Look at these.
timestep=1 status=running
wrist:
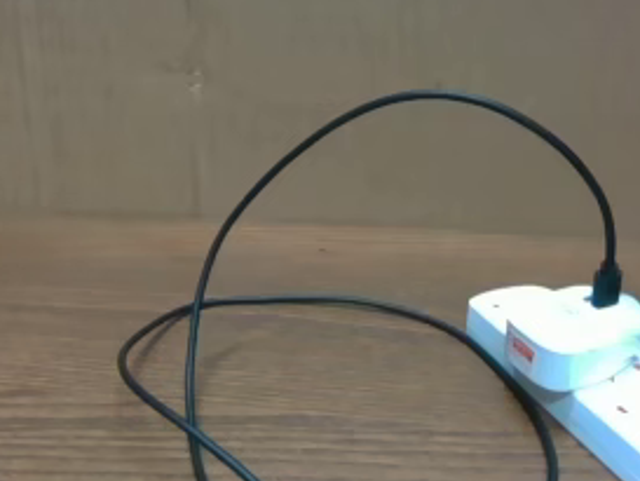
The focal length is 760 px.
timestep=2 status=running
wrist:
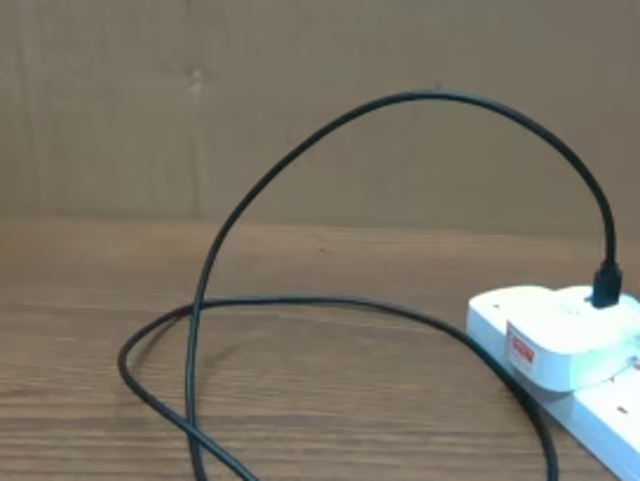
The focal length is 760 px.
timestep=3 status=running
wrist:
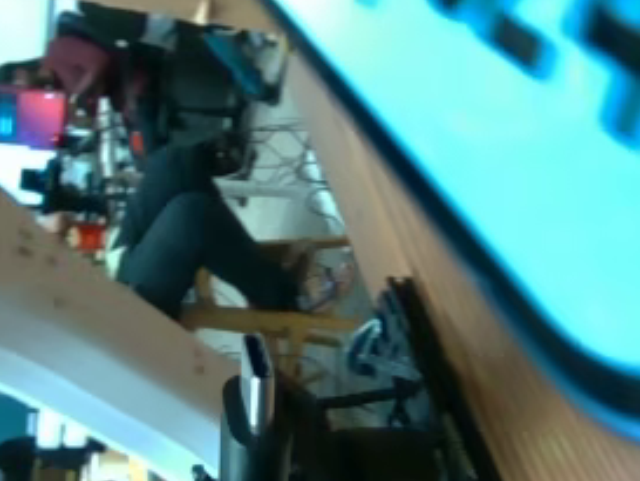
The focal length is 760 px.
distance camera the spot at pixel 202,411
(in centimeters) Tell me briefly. It's about 34.1 centimetres away.
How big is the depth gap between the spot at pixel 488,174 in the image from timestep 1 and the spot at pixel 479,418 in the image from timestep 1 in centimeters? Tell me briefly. The gap is 20.1 centimetres.
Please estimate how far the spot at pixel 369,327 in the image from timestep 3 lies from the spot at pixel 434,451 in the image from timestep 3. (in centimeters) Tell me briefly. Around 12.1 centimetres, point to point.
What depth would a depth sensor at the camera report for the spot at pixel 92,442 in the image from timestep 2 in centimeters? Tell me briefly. The depth is 38.5 centimetres.
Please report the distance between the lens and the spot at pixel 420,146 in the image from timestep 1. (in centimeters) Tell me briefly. It's roughly 60.5 centimetres from the lens.
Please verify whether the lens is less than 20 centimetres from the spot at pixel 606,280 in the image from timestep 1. No
